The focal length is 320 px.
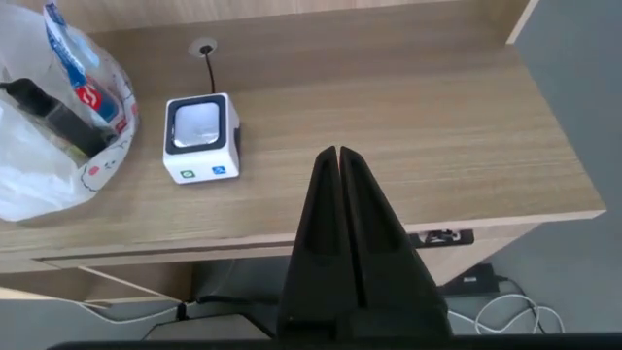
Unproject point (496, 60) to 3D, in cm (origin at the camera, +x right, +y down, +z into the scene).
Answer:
(32.4, -19.7, 55.4)

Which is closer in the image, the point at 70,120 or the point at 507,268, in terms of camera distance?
the point at 70,120

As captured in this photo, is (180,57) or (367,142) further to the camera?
(180,57)

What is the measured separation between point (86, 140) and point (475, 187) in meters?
0.583

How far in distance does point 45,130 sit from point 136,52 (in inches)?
9.02

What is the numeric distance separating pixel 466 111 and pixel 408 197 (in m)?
0.185

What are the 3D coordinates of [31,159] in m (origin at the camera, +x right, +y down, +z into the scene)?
(-0.361, -0.017, 0.408)

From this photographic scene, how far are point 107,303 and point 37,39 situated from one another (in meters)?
0.873

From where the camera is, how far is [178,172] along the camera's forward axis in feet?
1.444

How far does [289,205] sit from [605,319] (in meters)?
1.135

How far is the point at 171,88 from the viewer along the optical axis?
1.797 feet

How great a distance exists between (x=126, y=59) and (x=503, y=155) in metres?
0.664

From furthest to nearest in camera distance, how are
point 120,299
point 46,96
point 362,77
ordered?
point 120,299 > point 362,77 > point 46,96

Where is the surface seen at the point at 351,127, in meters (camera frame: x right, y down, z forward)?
(0.064, -0.071, 0.497)

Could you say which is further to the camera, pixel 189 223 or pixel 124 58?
pixel 124 58

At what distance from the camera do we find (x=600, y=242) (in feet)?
3.537

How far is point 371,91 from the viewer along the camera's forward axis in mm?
529

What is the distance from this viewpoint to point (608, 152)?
1.212m

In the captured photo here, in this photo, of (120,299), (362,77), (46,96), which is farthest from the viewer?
(120,299)

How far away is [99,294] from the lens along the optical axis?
98.6cm

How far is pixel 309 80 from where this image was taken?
1.788ft

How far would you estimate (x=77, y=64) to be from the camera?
418 millimetres

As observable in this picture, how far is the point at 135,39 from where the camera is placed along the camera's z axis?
61.6 centimetres
